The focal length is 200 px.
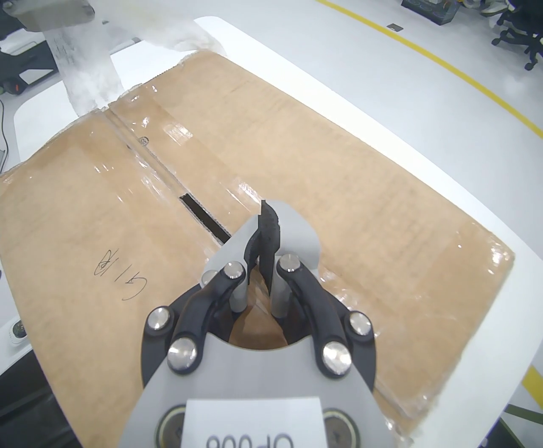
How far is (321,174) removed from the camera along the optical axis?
0.137 meters

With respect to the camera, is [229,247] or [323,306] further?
[229,247]

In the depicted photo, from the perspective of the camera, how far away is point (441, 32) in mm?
1570

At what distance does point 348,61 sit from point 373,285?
1849 millimetres

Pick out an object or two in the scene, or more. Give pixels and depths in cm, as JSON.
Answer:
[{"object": "short dark slit", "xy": [204, 217], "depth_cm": 13.2}]

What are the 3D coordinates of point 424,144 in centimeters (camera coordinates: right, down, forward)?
(94.2, -43.2, 110.7)

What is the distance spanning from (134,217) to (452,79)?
2.157 m

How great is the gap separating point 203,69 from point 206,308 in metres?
0.215

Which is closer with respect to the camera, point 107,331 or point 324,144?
point 107,331

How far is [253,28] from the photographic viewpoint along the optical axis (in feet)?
5.315

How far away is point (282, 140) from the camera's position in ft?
0.494

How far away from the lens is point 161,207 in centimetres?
13.5

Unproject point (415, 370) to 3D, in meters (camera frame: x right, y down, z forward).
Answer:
(0.079, 0.077, 0.097)

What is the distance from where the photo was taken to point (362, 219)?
0.124 metres

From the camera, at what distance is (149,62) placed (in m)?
0.467

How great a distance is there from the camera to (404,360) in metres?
0.098

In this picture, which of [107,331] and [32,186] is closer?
[107,331]

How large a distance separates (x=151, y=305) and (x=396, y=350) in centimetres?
13.1
